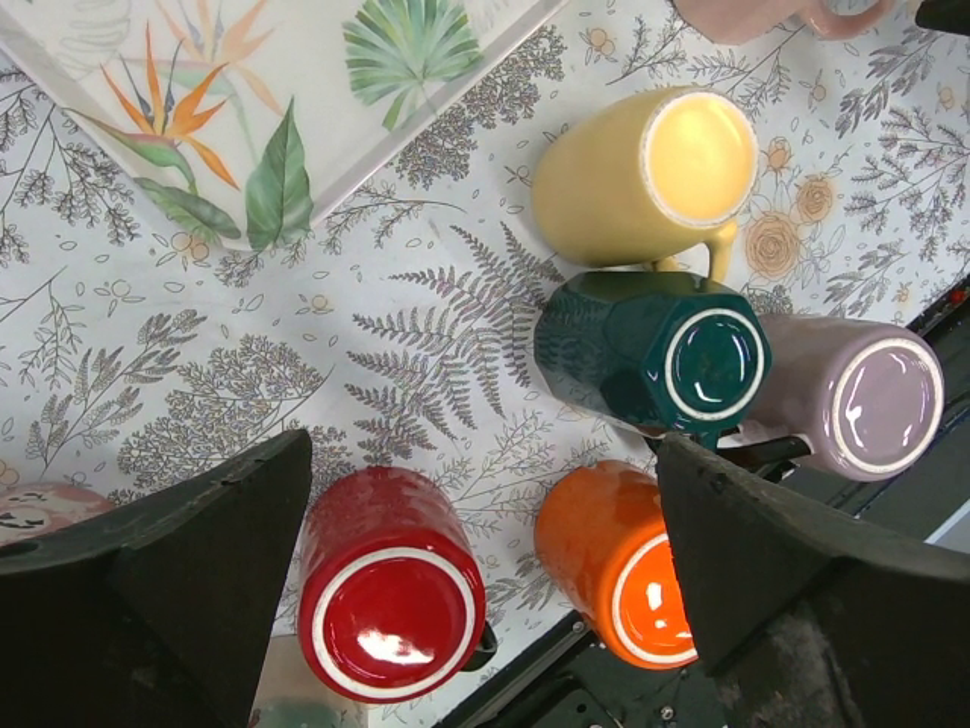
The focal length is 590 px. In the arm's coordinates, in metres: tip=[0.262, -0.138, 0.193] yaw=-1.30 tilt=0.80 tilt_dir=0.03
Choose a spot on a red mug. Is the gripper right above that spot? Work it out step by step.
Red mug: at (391, 599)
Going straight down, the gripper lands at: (404, 374)
Offset right in the picture ≈ -0.014 m
Offset up in the picture ≈ -0.087 m
Picture right, in the arm's axes = (cos(yaw), sin(yaw)) = (cos(-1.30), sin(-1.30)) = (0.267, -0.964)
Picture up, in the arm's axes = (-sin(yaw), cos(yaw)) = (0.964, 0.267)
Move = offset right · picture right + offset up · picture up = -0.014 · (0.267, -0.964) + (-0.087) · (0.964, 0.267) = (-0.088, -0.010) m
Goal = tip + move = (0.262, -0.138) + (-0.088, -0.010) = (0.174, -0.148) m
Distance to move = √((-0.088)² + (-0.010)²) = 0.089 m
Lined up (within 0.02 m)? 0.089 ≥ 0.02, so no
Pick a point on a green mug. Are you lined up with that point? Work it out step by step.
Green mug: at (661, 352)
Going straight down, the gripper lands at: (404, 374)
Offset right in the picture ≈ 0.090 m
Offset up in the picture ≈ 0.019 m
Picture right, in the arm's axes = (cos(yaw), sin(yaw)) = (cos(-1.30), sin(-1.30)) = (0.267, -0.964)
Picture up, in the arm's axes = (-sin(yaw), cos(yaw)) = (0.964, 0.267)
Move = offset right · picture right + offset up · picture up = 0.090 · (0.267, -0.964) + 0.019 · (0.964, 0.267) = (0.042, -0.082) m
Goal = tip + move = (0.262, -0.138) + (0.042, -0.082) = (0.304, -0.220) m
Distance to move = √(0.042² + (-0.082)²) = 0.092 m
Lined up (within 0.02 m)? 0.092 ≥ 0.02, so no
